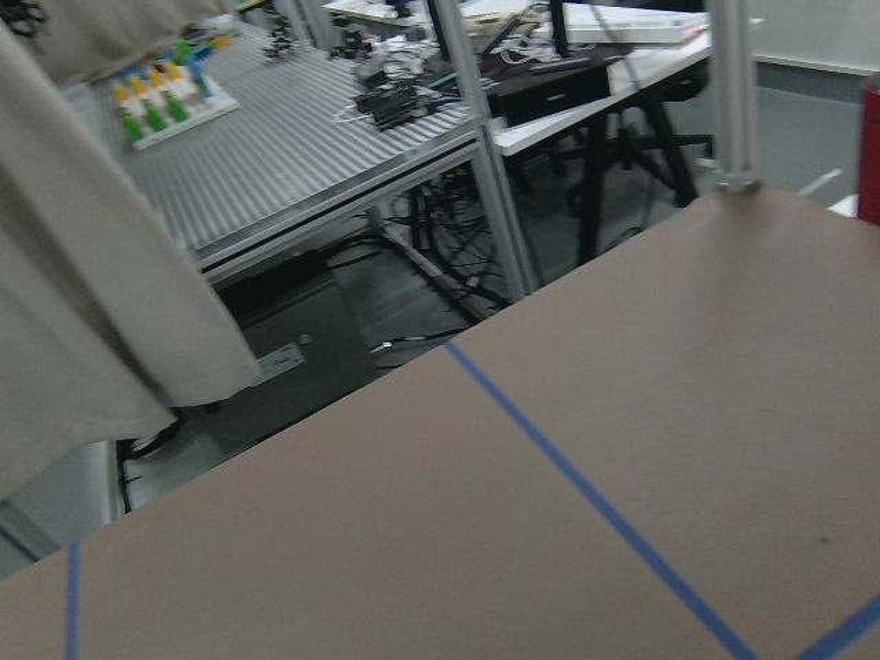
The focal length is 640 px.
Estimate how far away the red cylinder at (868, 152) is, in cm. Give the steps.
Real span ≈ 13.0 cm
Edge pixels: (868, 77), (868, 220)
Apparent span = 220 - 77 = 143 px
Depth = focal length · real span / apparent span = 640 · 13.0 / 143 = 58.2 cm
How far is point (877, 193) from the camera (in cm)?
58.5
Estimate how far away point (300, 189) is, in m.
1.11
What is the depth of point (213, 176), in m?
1.29
